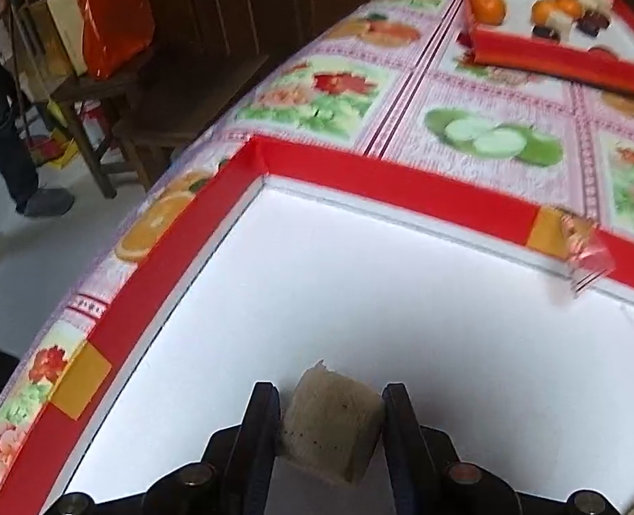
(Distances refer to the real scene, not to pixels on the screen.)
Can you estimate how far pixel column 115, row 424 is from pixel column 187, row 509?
~8.4 centimeters
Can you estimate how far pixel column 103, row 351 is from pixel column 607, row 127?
~32.2 centimeters
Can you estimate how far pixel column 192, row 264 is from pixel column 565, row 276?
~15.5 centimeters
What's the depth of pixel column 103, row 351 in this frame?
~12.9 centimeters
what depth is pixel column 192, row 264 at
~16.5 centimeters
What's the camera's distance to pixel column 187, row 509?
~6.5 centimeters
